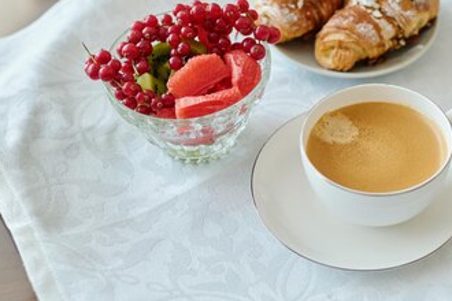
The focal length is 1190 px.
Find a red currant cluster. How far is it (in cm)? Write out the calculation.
Pixel: (176, 49)
Edges: (93, 80), (256, 15)
Size in the image = √((256 − 93)² + (80 − 15)²) = 175 px
True size ≈ 12.6 cm
Depth = focal length × true size ÷ size in the image = 1190 × 12.6 ÷ 175 = 85.7 cm
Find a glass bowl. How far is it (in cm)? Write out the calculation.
Pixel: (196, 129)
Edges: (128, 122), (251, 114)
Size in the image = √((251 − 128)² + (122 − 114)²) = 123 px
True size ≈ 8.8 cm
Depth = focal length × true size ÷ size in the image = 1190 × 8.8 ÷ 123 = 85.1 cm
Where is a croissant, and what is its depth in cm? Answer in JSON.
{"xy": [377, 17], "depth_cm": 93.0}
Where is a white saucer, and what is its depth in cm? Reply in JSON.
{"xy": [334, 233], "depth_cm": 81.2}
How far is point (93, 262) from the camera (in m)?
0.803
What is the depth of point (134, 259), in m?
0.806
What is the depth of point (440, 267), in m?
0.801
